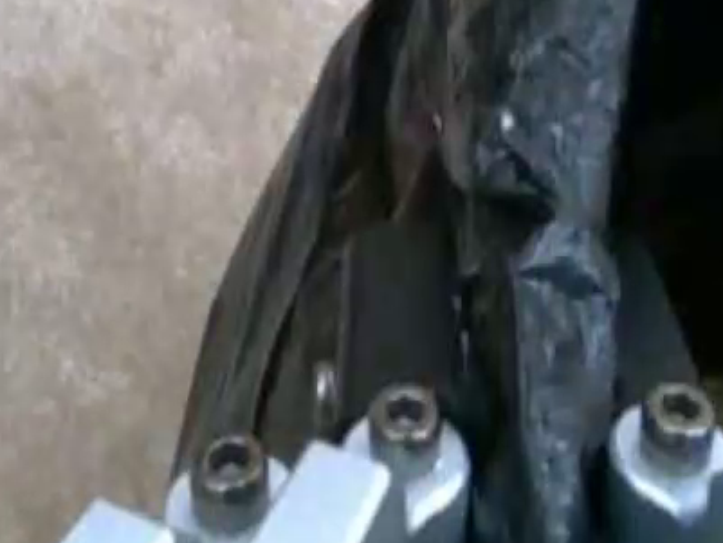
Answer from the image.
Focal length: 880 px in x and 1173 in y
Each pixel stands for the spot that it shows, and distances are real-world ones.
The distance from pixel (148, 53) to pixel (388, 403) is 41 cm.
Going straight from pixel (433, 91) to pixel (213, 197) covers 34 cm.
Along the camera's viewing axis, pixel (507, 455) is 10 cm out.
The distance between the lens and pixel (74, 302) is 40 cm.
The z-distance from the camera to pixel (388, 403) is 10 cm.
A string stretched from pixel (507, 455) to pixel (74, 302) would measure 33 cm.
